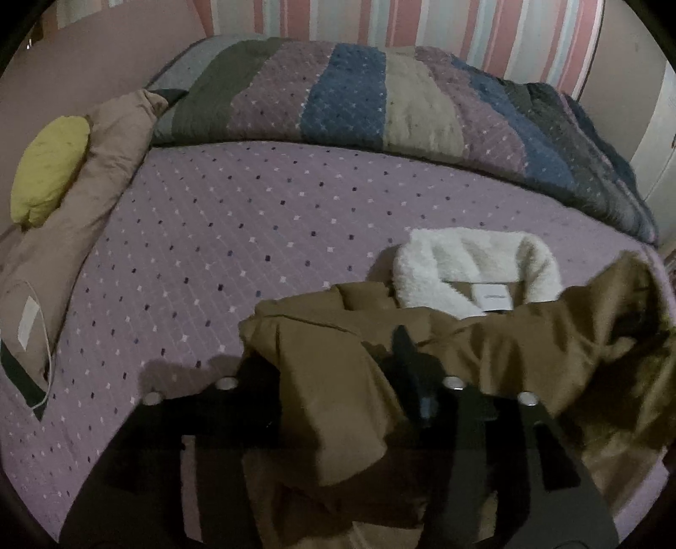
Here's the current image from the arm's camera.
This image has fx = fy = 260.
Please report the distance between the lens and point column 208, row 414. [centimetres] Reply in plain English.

The z-distance from the camera to point column 208, row 414 is 6.6 cm.

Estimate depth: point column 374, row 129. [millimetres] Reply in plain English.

Point column 374, row 129 lies at roughly 421 mm from the camera.

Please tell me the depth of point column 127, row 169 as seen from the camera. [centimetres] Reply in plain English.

The range from the camera to point column 127, row 169 is 37.4 cm.

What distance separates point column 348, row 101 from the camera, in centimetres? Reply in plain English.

Point column 348, row 101 has a depth from the camera of 42.2 cm.

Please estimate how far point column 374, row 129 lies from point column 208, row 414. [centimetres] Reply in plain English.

Between point column 374, row 129 and point column 208, row 414, the distance is 48.8 cm.

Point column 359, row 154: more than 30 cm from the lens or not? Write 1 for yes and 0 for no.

1

